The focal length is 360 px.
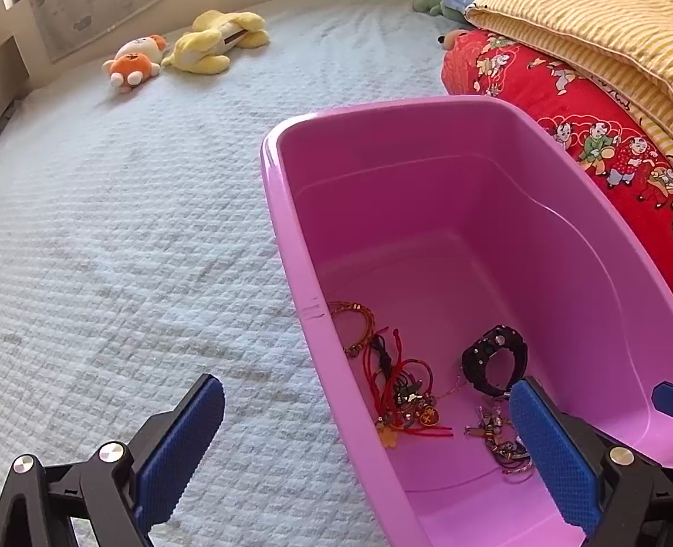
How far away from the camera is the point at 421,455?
0.304 meters

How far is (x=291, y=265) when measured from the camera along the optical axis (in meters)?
0.197

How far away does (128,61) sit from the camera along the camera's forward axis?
0.650 metres

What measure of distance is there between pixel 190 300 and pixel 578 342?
421 mm

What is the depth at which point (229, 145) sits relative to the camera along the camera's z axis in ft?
1.792

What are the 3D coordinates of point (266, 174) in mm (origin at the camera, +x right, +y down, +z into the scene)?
(-49, -68, 237)

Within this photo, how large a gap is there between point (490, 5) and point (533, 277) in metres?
0.407

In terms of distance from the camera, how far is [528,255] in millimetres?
333

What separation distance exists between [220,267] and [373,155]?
0.750ft

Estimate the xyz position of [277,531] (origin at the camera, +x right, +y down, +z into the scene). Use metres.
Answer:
(-0.060, 0.236, 0.267)

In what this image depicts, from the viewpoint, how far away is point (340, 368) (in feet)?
0.546

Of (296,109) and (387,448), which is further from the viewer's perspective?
(296,109)

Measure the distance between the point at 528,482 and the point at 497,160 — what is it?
334 millimetres

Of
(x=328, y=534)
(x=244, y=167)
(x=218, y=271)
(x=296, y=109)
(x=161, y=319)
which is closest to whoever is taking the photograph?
(x=328, y=534)

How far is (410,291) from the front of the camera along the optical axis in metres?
0.396

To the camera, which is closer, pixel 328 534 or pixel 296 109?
pixel 328 534

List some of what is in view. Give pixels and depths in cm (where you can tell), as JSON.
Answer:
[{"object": "white quilted bed cover", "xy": [103, 267], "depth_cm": 42.6}, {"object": "red patterned quilt", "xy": [602, 149], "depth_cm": 27.5}, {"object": "thin braided bracelet", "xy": [352, 323]}, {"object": "pink plastic tub", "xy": [591, 260], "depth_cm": 25.4}, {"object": "black watch", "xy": [496, 359]}]

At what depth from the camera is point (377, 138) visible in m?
0.304
